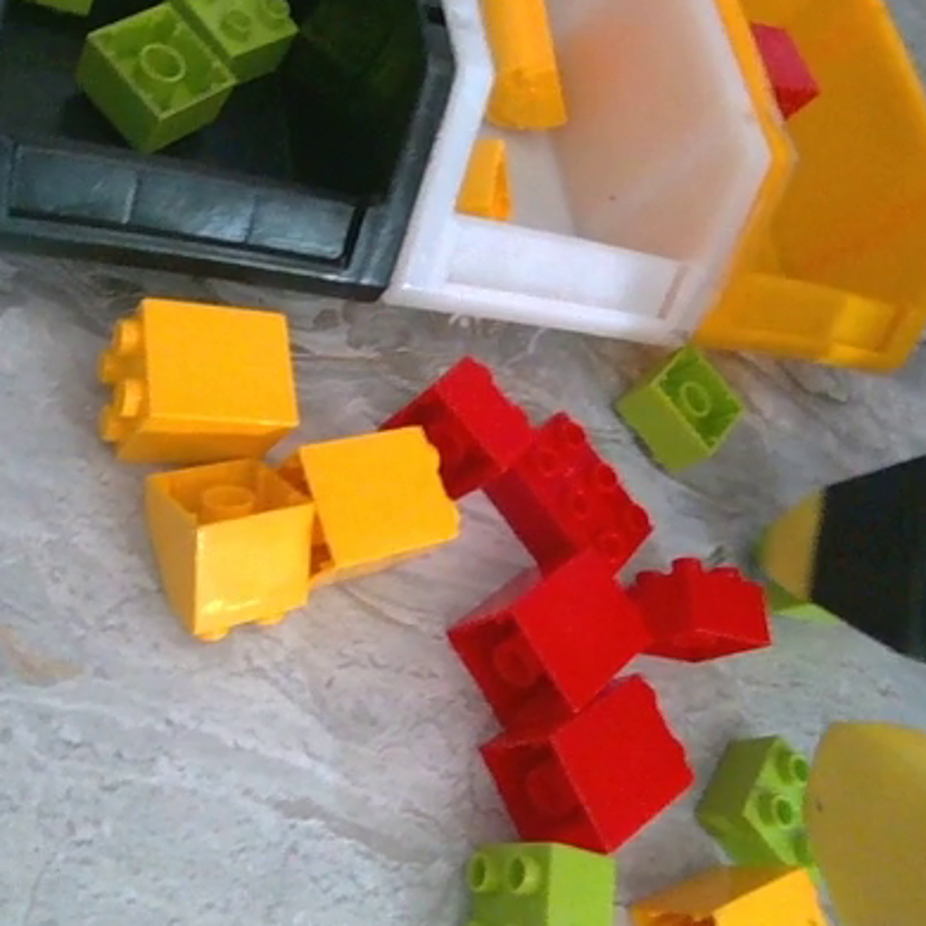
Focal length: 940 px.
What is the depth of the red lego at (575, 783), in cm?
24.9
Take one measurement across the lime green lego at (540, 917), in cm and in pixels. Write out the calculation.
Physical size: about 3.5 cm
Endpoints: (472, 916), (612, 920)
Apparent size = sqrt((612 - 472)^2 + (920 - 916)^2) = 140 px
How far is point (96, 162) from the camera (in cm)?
22.2
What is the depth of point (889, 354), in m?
0.367
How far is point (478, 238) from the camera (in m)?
0.271
